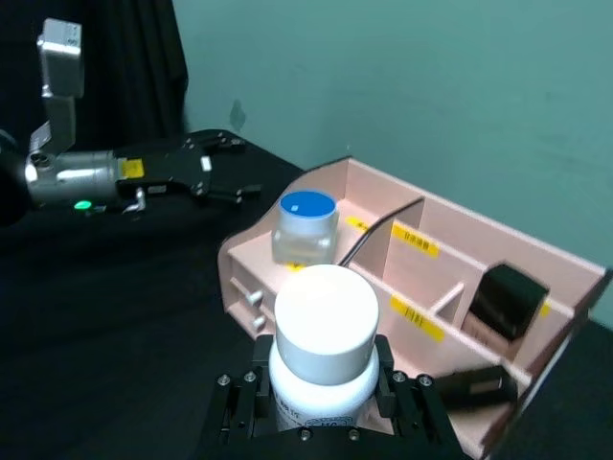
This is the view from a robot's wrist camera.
Question: 3 cm of clearance, enough for the small blue-lidded jar at <305, 232>? Return JSON.
Answer: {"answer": false}

Question: So how far is the small blue-lidded jar at <305, 232> from the white bottle at <324, 358>, in cm? Round it. Return JSON.
Answer: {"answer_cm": 23}

Question: Tell me the distance from the camera to the blue lid at <303, 203>. Use cm. Round it. Return JSON.
Answer: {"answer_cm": 35}

